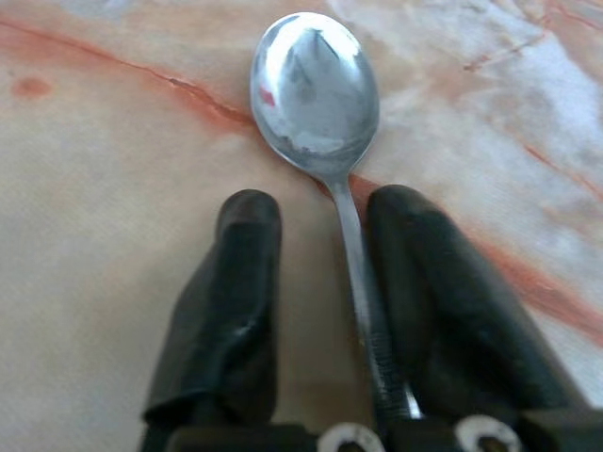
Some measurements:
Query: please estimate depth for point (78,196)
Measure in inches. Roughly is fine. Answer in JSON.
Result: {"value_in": 4}
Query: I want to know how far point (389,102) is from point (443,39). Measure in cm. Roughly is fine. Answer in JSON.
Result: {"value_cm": 5}
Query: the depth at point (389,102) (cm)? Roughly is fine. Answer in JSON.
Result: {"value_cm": 13}
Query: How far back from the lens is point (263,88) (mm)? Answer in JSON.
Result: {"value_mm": 118}
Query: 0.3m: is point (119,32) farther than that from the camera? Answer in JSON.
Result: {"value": false}
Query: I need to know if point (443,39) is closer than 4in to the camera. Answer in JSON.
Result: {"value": false}
